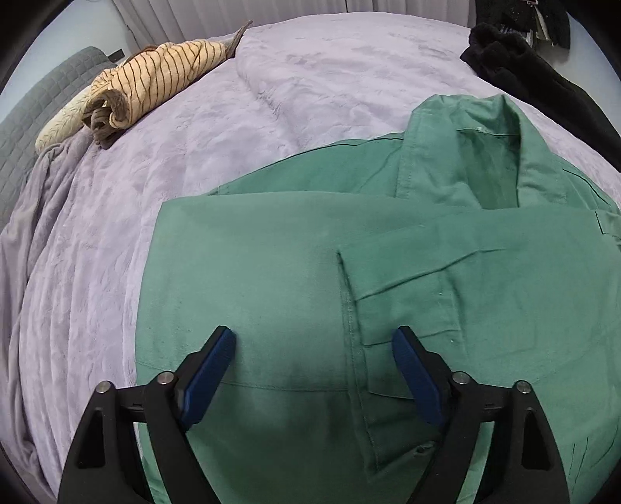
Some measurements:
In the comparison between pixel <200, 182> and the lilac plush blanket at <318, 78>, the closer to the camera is pixel <200, 182>.
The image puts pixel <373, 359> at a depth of 4 in.
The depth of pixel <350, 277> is 5 in.
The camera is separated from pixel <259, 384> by 4 in.
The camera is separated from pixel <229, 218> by 6 in.
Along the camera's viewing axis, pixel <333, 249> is 5 in out.
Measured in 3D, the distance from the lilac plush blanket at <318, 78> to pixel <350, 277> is 11 in.
